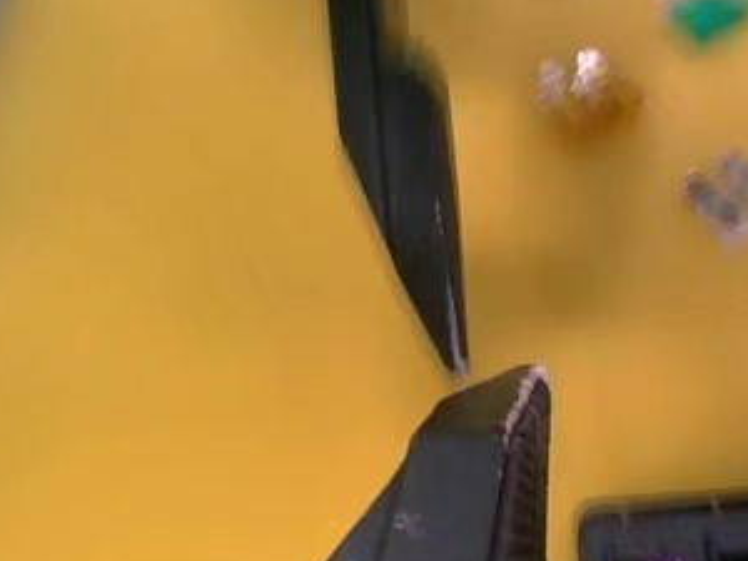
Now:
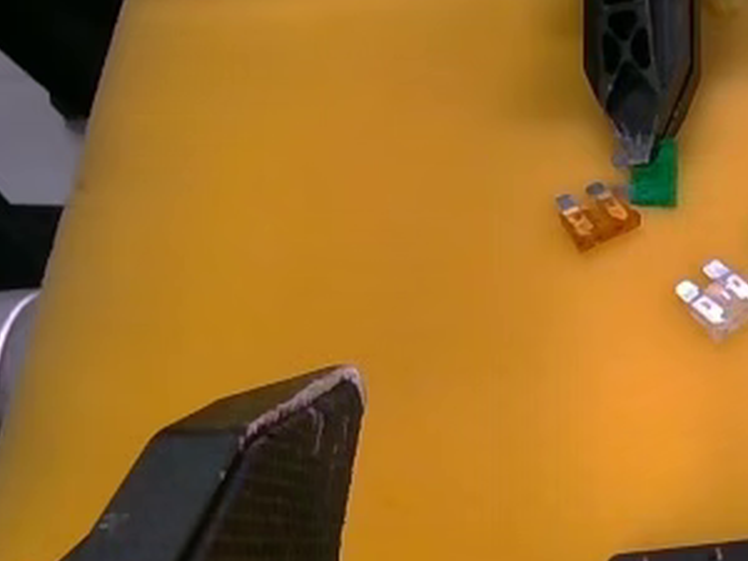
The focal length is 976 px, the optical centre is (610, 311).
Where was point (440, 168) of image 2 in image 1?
hidden
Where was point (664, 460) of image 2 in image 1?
[661, 391]
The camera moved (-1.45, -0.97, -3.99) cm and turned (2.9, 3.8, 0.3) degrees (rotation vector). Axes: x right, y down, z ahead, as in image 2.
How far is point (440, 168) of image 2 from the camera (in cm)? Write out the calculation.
In image 1: hidden, so can't triangulate
Depth ~ 26.3 cm
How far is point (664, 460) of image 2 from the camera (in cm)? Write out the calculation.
In image 1: (661, 391)
Lens distortion: small
Without the rotation = (661, 391) rotated by (-2.9, -3.8, -0.3) degrees = (597, 441)
Shift in x = 597 - 664 = -67 px
Pixels from centre = 597 - 610 = -13 px
Depth = (focal length * move right - pixels from centre * move ahead) / shift = (976 * (-1.45) - (-13) * (-3.99)) / (-67) = (-1415.2 - 51.87) / (-67) = -1467.07 / (-67) = 21.9 cm
